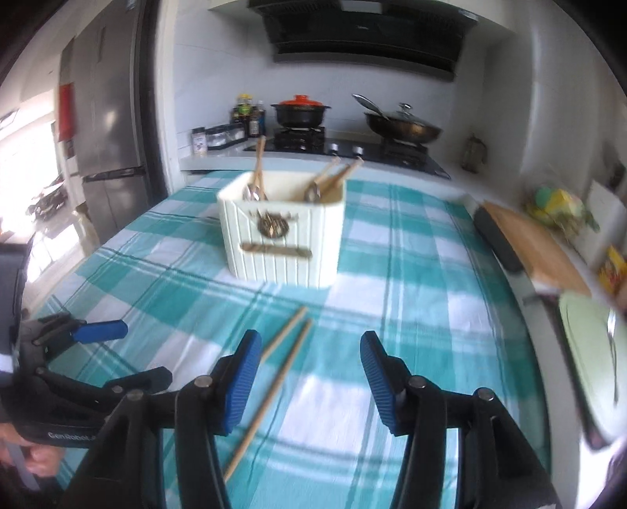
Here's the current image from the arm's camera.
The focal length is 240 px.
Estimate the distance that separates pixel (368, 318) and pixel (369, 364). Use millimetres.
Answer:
about 199 millimetres
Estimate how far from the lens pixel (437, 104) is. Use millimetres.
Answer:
about 841 millimetres
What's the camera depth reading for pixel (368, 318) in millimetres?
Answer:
about 295 millimetres
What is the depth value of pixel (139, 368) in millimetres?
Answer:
about 214 millimetres
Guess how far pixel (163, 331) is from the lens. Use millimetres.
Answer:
about 260 millimetres
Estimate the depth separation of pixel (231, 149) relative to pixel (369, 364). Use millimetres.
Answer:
about 746 millimetres
